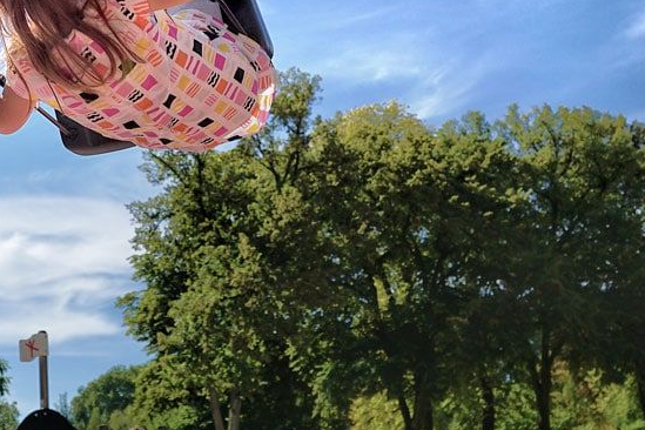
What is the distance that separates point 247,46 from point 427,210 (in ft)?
127

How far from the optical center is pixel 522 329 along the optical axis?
4053 centimetres

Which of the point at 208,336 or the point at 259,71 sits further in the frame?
the point at 208,336

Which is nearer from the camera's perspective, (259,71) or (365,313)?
(259,71)

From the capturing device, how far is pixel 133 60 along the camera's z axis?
2.86 meters

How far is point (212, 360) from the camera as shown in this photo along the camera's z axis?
38.5m

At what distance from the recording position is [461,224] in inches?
1620

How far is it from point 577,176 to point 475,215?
6.66 m

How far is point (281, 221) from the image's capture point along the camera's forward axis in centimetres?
3849

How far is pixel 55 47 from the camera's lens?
2705 millimetres

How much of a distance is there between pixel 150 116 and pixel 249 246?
3558 centimetres

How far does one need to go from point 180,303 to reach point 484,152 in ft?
50.0

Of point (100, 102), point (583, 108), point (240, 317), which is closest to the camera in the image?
point (100, 102)

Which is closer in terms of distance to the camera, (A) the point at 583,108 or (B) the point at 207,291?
(B) the point at 207,291

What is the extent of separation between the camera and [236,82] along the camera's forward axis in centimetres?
331

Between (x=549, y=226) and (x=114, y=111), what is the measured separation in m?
43.1

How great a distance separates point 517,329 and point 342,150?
9888 mm

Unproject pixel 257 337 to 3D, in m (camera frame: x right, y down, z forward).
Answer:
(-2.49, 4.64, 37.78)

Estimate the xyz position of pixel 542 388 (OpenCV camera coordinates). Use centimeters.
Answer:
(917, 723, 4356)

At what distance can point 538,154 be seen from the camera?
4608cm

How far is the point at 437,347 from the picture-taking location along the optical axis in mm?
40579

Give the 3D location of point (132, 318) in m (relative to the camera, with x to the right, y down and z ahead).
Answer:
(-8.48, 4.62, 43.52)

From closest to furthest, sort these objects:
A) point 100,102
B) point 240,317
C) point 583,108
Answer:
point 100,102, point 240,317, point 583,108
